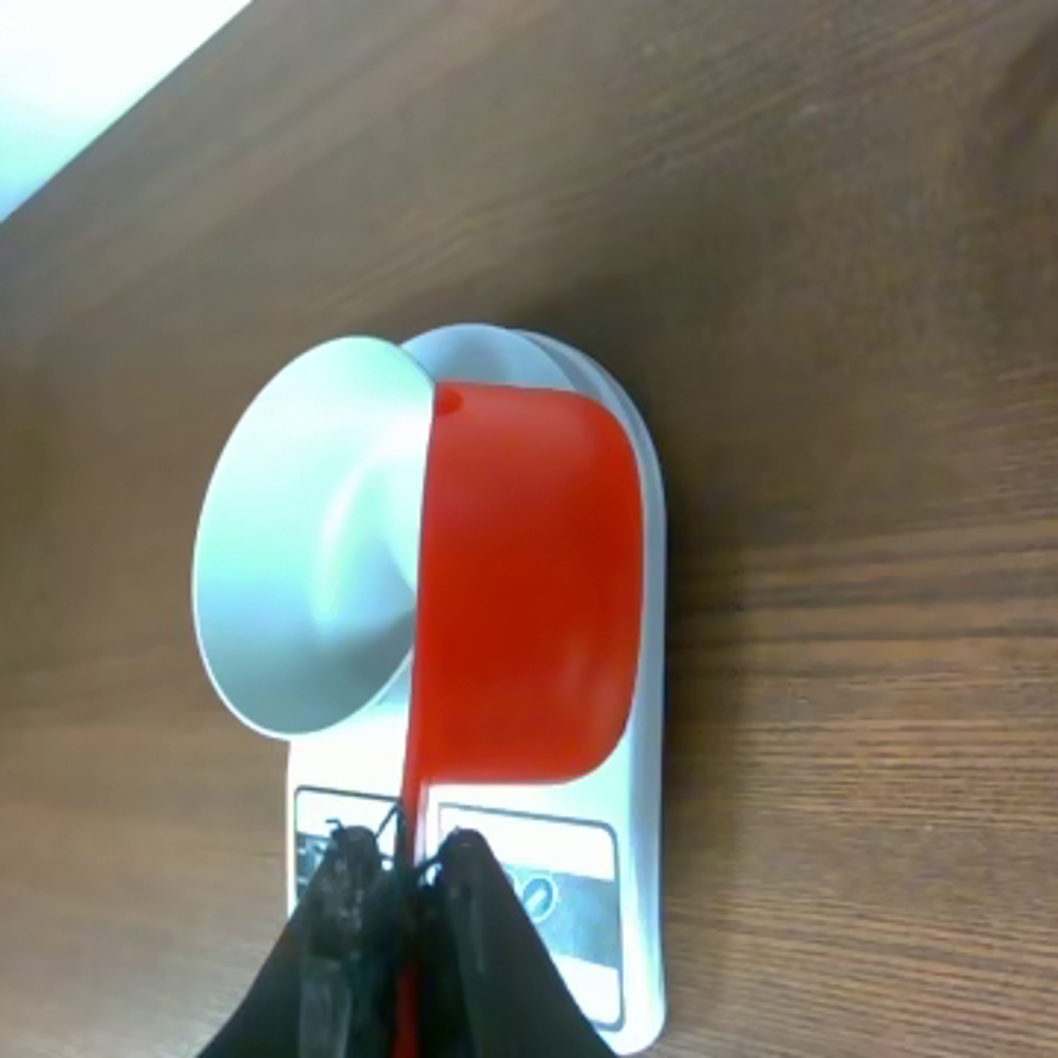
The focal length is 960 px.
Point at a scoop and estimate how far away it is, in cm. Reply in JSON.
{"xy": [521, 589], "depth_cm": 9.9}
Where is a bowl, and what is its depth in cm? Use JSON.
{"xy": [318, 530], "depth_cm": 34.1}
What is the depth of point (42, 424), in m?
0.654
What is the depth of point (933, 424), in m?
0.249
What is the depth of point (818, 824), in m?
0.248
